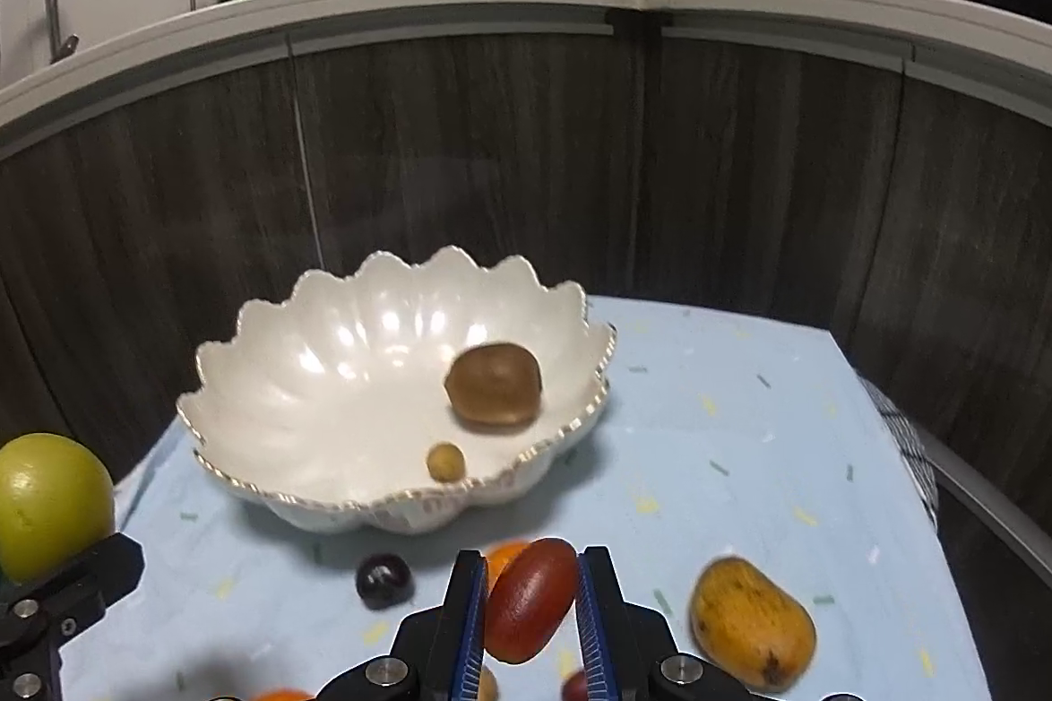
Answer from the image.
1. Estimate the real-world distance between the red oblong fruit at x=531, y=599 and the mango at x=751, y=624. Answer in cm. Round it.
about 15 centimetres
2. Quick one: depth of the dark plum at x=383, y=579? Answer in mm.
about 261 millimetres
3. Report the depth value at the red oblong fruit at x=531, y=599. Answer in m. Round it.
about 0.11 metres
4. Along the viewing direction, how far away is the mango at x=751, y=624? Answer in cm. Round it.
about 22 centimetres
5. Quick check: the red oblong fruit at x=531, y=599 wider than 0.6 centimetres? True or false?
true
